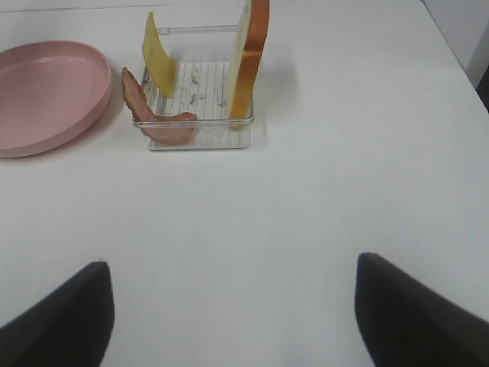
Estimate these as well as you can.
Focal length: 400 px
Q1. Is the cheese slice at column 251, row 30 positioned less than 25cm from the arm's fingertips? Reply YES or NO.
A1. NO

